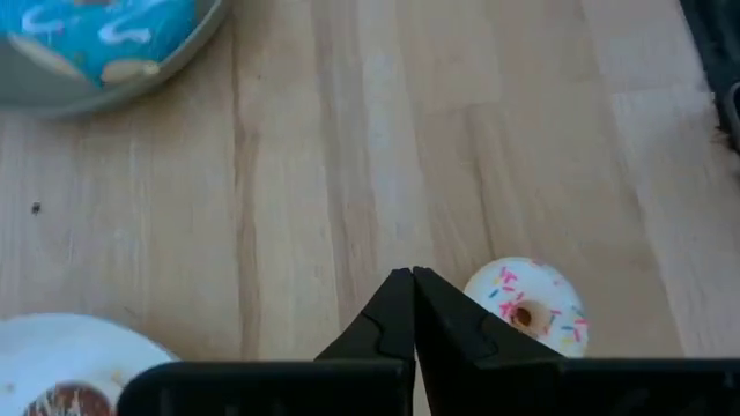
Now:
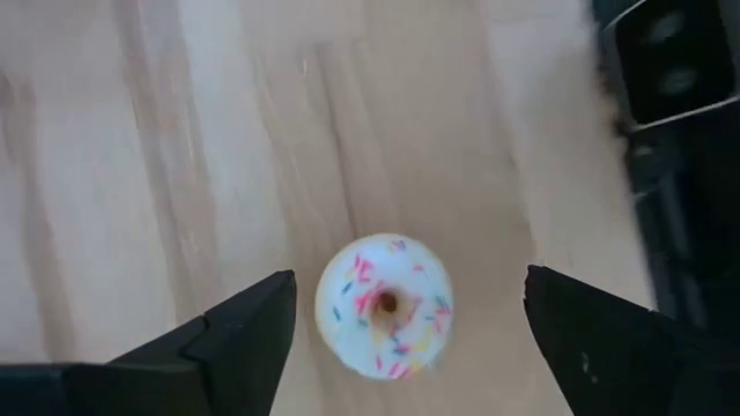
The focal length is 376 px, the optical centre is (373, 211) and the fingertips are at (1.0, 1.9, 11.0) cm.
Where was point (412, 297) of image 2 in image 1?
[549, 310]
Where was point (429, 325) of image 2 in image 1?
[567, 334]
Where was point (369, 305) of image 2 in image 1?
[509, 313]
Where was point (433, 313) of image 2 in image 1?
[571, 323]
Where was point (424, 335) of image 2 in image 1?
[562, 344]
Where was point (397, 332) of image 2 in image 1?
[536, 339]
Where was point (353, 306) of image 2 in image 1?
[498, 309]
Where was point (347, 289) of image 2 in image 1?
[493, 294]
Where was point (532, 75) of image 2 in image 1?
[652, 134]
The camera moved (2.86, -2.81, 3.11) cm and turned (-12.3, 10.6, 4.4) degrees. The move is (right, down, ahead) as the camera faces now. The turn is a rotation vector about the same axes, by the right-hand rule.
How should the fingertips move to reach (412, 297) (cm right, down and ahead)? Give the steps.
Match in image 1: (549, 310)
Lens distortion: small
With the camera's turn undone = (549, 310) rotated by (12.3, -10.6, -4.4) degrees = (470, 213)
Shift in y = 213 − 297 = -84 px
Pixels from centre = 213 − 211 = 2 px
Depth = (focal length × move down − pixels from centre × move ahead) ÷ shift = (376 × (-2.81) − 2 × 3.11) ÷ (-84) = (-1056.56 − 6.22) ÷ (-84) = -1062.78 ÷ (-84) = 12.7 cm
Right of the camera = (x − centre x) × depth ÷ focal length = (412 − 373) × 12.7 ÷ 376 = 1.3 cm
Down from the camera = (y − centre y) × depth ÷ focal length = (297 − 211) × 12.7 ÷ 376 = 2.9 cm
From the fingertips = (right, down, depth) − fingertips = (1.3, 2.9, 12.7) − (1.0, 1.9, 11.0) = (0.3, 1.0, 1.7) cm
Is that point where the fingertips would close? maybe
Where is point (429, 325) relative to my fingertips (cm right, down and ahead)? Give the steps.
Match in image 1: (567, 334)
Lens distortion: small
With the camera's turn undone = (567, 334) rotated by (12.3, -10.6, -4.4) degrees = (485, 233)
Shift in y = 233 − 325 = -92 px
Pixels from centre = 233 − 211 = 22 px
Depth = (focal length × move down − pixels from centre × move ahead) ÷ shift = (376 × (-2.81) − 22 × 3.11) ÷ (-92) = (-1056.56 − 68.42) ÷ (-92) = -1124.98 ÷ (-92) = 12.2 cm
Right of the camera = (x − centre x) × depth ÷ focal length = (429 − 373) × 12.2 ÷ 376 = 1.8 cm
Down from the camera = (y − centre y) × depth ÷ focal length = (325 − 211) × 12.2 ÷ 376 = 3.7 cm
From the fingertips = (right, down, depth) − fingertips = (1.8, 3.7, 12.2) − (1.0, 1.9, 11.0) = (0.8, 1.8, 1.2) cm
Is that point where the fingertips would close? no
